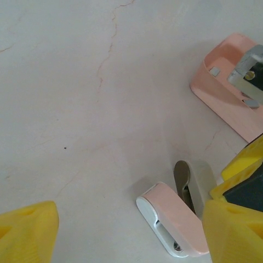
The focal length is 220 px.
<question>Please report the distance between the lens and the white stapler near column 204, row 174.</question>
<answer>20.4 cm</answer>
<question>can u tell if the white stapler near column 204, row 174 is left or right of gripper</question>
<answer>right</answer>
